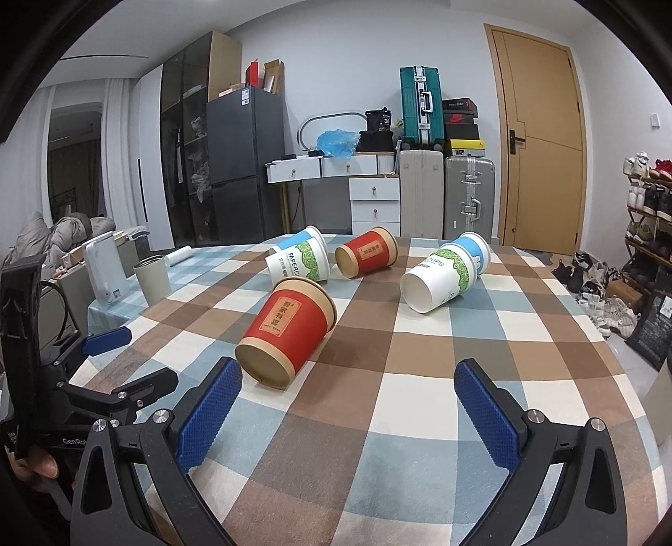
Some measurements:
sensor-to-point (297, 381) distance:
0.22 m.
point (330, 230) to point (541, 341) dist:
2.19 m.
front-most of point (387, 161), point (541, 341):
Point (541, 341).
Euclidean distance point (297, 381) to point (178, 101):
3.04 m.
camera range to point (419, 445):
0.15 m.
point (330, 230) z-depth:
2.30 m.
